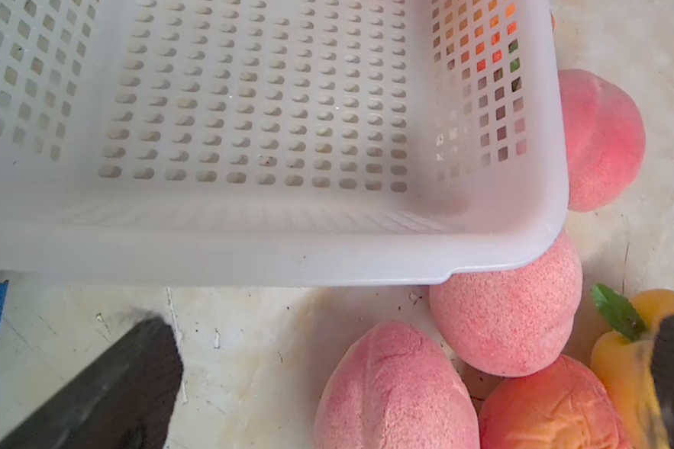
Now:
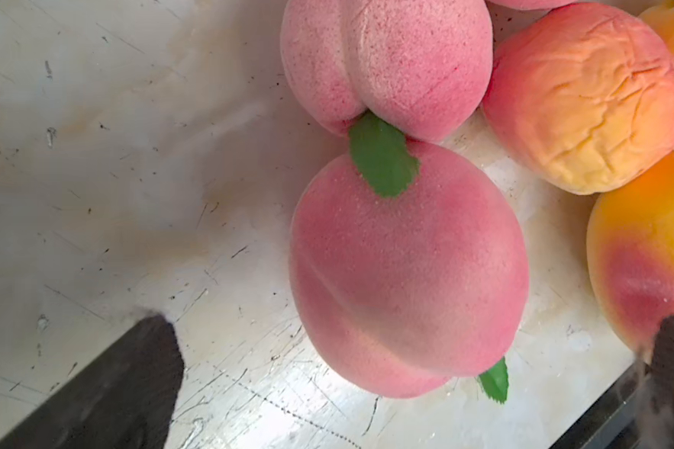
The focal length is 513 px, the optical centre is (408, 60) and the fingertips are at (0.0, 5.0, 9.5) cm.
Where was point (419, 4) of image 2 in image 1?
[422, 443]
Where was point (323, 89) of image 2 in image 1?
out of view
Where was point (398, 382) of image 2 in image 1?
out of view
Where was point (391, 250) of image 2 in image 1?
out of view
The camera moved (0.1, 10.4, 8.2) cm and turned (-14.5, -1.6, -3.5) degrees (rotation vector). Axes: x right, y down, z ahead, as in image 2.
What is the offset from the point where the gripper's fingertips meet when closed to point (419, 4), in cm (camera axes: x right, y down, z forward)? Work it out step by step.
In image 1: (422, 443)
Lens distortion: small, but non-square pixels can throw off triangulation
Estimated depth: about 15.4 cm
Right of the camera = (x - centre x) * depth / focal length = (419 - 408) * 15.4 / 513 = 0.3 cm
Down from the camera = (y - centre y) * depth / focal length = (4 - 60) * 15.4 / 513 = -1.7 cm
From the fingertips = (right, down, depth) - fingertips = (0.3, -1.7, 15.4) - (0.0, 5.0, 9.5) = (0.3, -6.7, 5.9) cm
If I closed now, would that point be between the fingertips? no
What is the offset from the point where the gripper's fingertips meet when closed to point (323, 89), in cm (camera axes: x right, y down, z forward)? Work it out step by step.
In image 1: out of view, so can't triangulate
Estimated depth: about 16.2 cm
Right of the camera = (x - centre x) * depth / focal length = (323 - 408) * 16.2 / 513 = -2.7 cm
Down from the camera = (y - centre y) * depth / focal length = (89 - 60) * 16.2 / 513 = 0.9 cm
From the fingertips = (right, down, depth) - fingertips = (-2.7, 0.9, 16.2) - (0.0, 5.0, 9.5) = (-2.7, -4.1, 6.7) cm
If I closed now, would that point be between the fingertips? no
